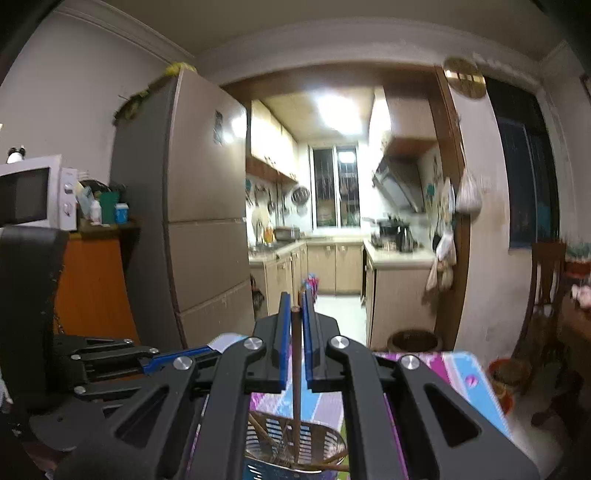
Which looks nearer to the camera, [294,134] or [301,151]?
[294,134]

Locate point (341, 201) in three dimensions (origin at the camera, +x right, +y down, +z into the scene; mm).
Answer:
(697, -676, 3451)

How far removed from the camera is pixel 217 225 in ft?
3.33

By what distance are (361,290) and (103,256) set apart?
9.442 ft

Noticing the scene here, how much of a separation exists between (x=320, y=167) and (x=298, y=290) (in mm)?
1972

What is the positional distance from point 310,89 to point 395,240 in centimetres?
145.6

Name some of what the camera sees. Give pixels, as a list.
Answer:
- upright chopstick [296, 369]

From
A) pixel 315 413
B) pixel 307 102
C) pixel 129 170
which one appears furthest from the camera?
pixel 307 102

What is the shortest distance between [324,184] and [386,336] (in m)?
2.55

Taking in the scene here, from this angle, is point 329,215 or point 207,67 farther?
point 329,215

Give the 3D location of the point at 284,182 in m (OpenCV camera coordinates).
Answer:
(-0.183, -0.927, 3.338)

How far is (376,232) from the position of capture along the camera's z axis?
247.1cm

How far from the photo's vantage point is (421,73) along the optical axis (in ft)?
3.33

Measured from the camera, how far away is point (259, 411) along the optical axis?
0.23m

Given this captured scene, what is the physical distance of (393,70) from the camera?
1061mm

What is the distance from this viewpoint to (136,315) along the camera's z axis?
2.945ft

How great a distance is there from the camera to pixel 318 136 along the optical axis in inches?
124.49

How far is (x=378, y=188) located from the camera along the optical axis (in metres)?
3.16
